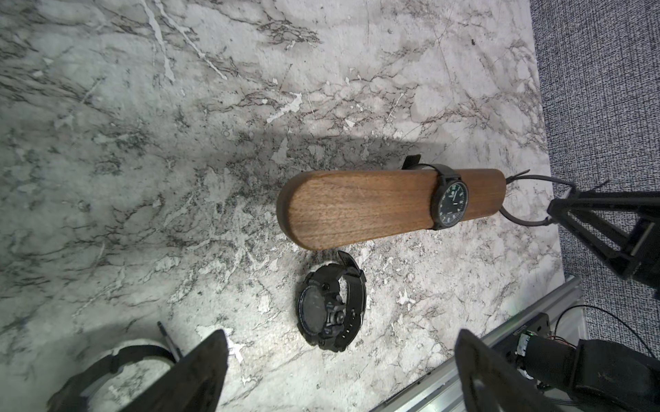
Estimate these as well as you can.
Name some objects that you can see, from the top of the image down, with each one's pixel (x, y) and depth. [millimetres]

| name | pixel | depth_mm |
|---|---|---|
| black wristwatch | [449, 200] | 193 |
| brown wooden block | [317, 210] | 142 |
| black wristwatch | [325, 321] | 183 |
| black wristwatch | [75, 396] | 123 |

